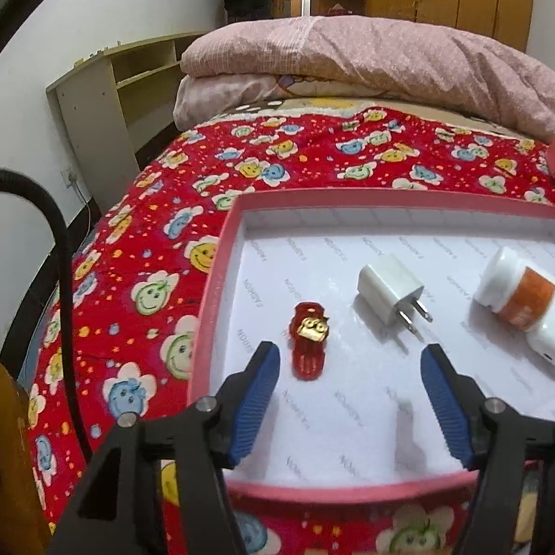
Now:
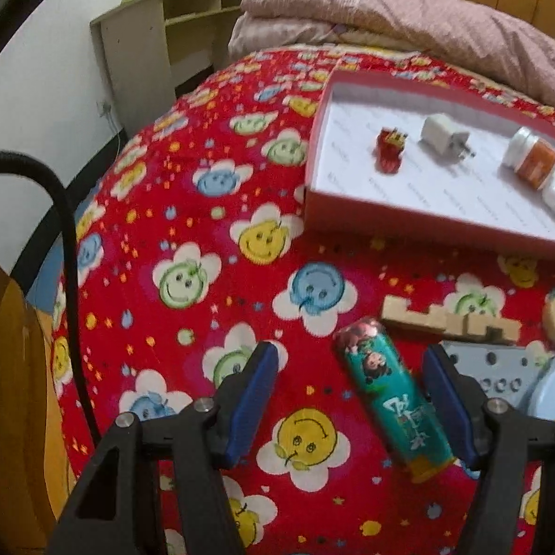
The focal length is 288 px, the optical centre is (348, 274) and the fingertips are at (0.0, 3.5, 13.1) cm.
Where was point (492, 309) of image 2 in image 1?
[437, 534]
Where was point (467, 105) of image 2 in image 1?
[425, 207]
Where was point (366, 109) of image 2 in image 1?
[288, 244]
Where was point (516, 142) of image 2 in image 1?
[496, 279]
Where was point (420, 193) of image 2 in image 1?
[351, 405]
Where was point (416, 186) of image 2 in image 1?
[346, 394]
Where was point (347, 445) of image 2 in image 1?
out of view
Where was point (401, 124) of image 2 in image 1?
[334, 267]
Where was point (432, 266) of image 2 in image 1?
[363, 506]
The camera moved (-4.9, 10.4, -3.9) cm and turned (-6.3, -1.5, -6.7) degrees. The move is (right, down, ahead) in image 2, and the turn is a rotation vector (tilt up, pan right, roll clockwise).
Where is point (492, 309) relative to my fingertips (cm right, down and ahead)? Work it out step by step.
In image 1: (437, 534)
Lens distortion: too large to triangulate
Estimated depth: about 14.7 cm
Right of the camera: about 8.2 cm
Down from the camera: about 2.0 cm
From the fingertips = (right, down, depth) - fingertips = (8.2, 2.0, 14.7) - (0.0, 3.5, 13.1) = (8.2, -1.5, 1.6) cm
Would closing now pinch that exact spot? no
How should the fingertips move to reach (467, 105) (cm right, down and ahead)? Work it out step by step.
In image 1: (425, 207)
Lens distortion: too large to triangulate
Estimated depth: about 23.1 cm
Right of the camera: about 11.8 cm
Down from the camera: about -16.8 cm
From the fingertips = (right, down, depth) - fingertips = (11.8, -16.8, 23.1) - (0.0, 3.5, 13.1) = (11.8, -20.3, 10.0) cm
Would closing now pinch that exact spot? no
